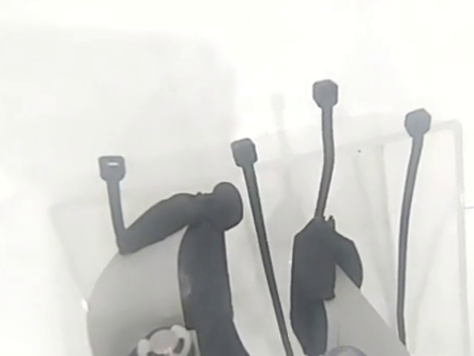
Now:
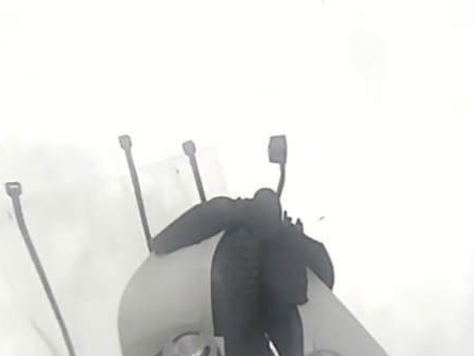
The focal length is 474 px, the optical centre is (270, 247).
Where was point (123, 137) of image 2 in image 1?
[283, 97]
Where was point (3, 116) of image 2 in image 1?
[115, 50]
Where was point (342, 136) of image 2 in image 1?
out of view
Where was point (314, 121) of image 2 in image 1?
out of view
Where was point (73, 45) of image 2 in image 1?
out of view
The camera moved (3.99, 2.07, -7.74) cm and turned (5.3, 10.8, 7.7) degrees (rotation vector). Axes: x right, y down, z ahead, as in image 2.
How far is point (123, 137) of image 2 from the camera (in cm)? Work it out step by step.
In image 1: (283, 97)
Lens distortion: small
Without the rotation = (283, 97) rotated by (-5.3, -10.8, -7.7) degrees = (177, 148)
Shift in x = 177 − 123 = 54 px
Pixels from centre = 177 − 270 = -93 px
Depth = (focal length × move right − pixels from centre × move ahead) / shift = (474 × 3.99 − (-93) × (-7.74)) / 54 = (1891.26 − 719.82) / 54 = 1171.44 / 54 = 21.7 cm
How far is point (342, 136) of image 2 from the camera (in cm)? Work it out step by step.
In image 1: out of view, so can't triangulate
Depth by eye ≈ 26.2 cm
